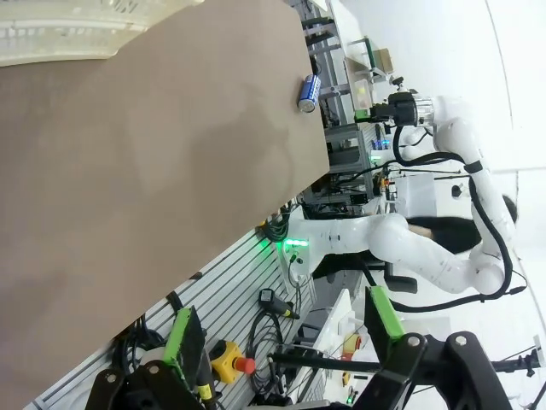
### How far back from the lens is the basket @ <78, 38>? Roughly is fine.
10 in

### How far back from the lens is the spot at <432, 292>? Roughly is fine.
136 in

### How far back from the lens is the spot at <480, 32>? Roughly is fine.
113 in

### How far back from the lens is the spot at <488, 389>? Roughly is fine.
3 in

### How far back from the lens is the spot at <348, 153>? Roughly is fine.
112 in

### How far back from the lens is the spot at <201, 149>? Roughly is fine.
20 in

